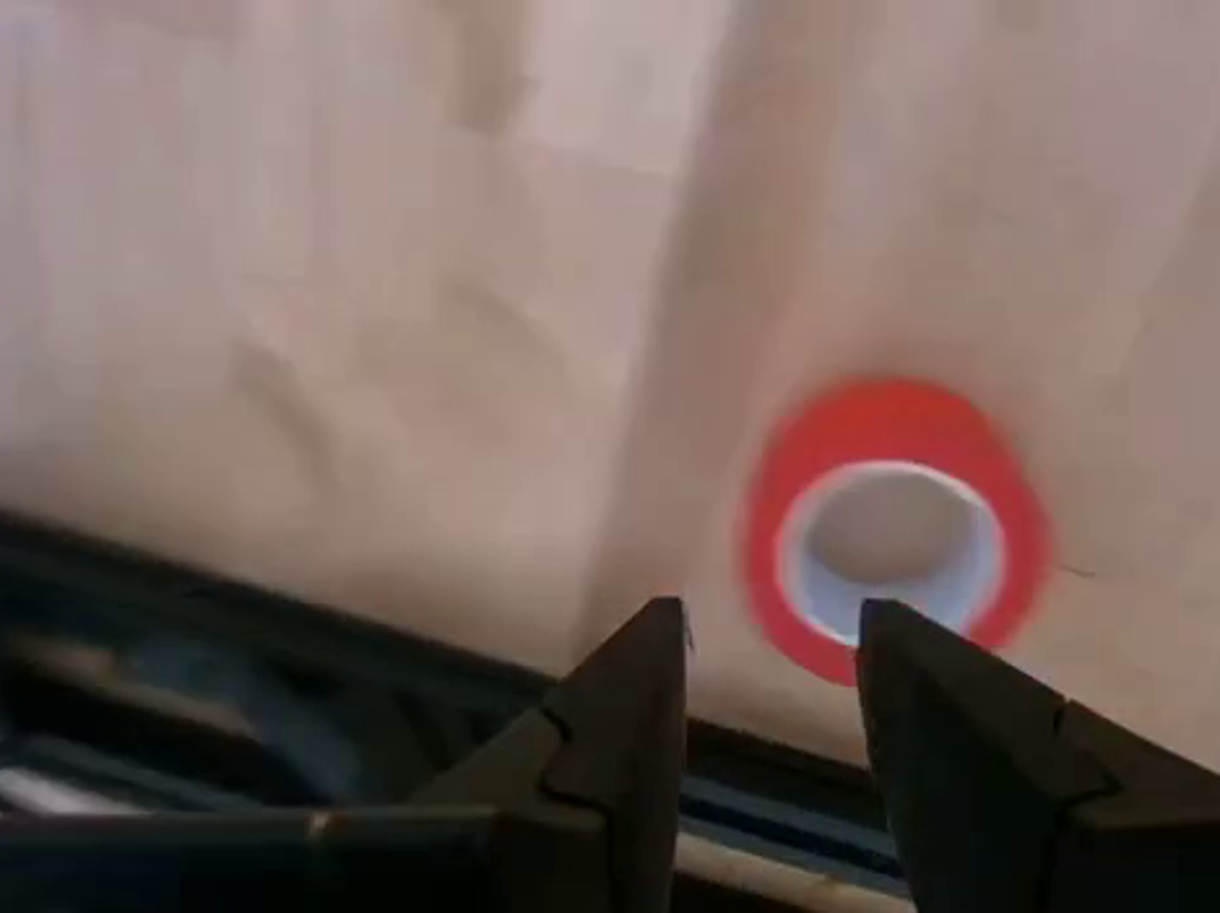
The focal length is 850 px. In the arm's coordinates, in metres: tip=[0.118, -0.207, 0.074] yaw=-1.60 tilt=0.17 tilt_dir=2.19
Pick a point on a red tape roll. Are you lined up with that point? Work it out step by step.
Red tape roll: at (893, 531)
Spot straight below the gripper: (786, 406)
Offset right in the image ≈ 0.025 m
Offset up in the image ≈ -0.027 m
Image right, in the arm's axes = (cos(yaw), sin(yaw)) = (cos(-1.60), sin(-1.60)) = (-0.029, -1.000)
Image up, in the arm's axes = (-sin(yaw), cos(yaw)) = (1.000, -0.029)
Move = offset right · image right + offset up · image up = 0.025 · (-0.029, -1.000) + (-0.027) · (1.000, -0.029) = (-0.028, -0.024) m
Goal = tip + move = (0.118, -0.207) + (-0.028, -0.024) = (0.090, -0.231) m
Length of the move = √((-0.028)² + (-0.024)²) = 0.037 m
Lined up (within 0.02 m)? 0.037 ≥ 0.02, so no
